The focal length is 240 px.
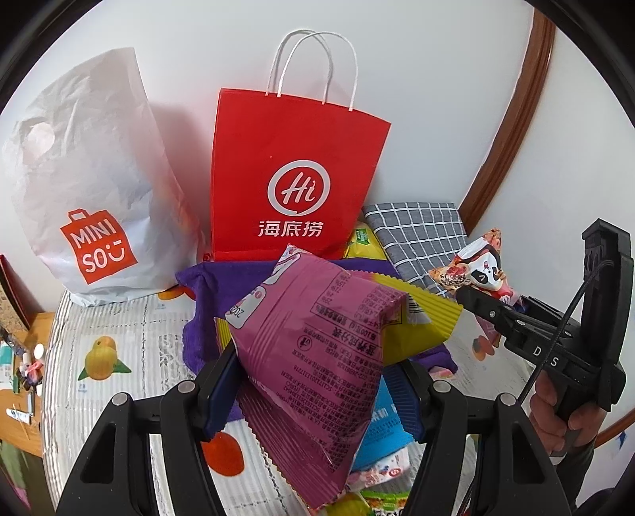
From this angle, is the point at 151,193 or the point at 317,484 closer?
the point at 317,484

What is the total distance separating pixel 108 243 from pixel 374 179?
0.475m

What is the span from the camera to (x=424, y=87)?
32.7 centimetres

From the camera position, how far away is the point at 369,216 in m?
0.466

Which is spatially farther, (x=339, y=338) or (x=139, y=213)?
(x=139, y=213)

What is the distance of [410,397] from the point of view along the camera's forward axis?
7.2 centimetres

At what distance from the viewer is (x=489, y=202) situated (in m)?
0.564

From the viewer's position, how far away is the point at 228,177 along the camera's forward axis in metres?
0.259

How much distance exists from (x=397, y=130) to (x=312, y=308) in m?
0.451

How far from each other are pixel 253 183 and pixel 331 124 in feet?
0.392

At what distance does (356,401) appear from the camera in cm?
7.3

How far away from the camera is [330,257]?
42.1cm

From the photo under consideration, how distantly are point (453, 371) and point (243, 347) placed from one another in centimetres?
36.4

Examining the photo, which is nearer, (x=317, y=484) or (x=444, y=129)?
(x=317, y=484)

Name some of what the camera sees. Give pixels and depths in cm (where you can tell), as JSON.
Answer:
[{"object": "white Miniso bag", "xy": [83, 186]}, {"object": "tablecloth", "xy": [118, 337], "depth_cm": 24.1}]

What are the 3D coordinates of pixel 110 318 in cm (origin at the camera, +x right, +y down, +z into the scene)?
(-28.5, 6.1, 25.4)

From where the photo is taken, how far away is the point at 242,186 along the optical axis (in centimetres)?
27.5

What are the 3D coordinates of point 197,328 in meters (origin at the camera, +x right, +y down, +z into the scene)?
(-0.133, 0.061, 0.255)
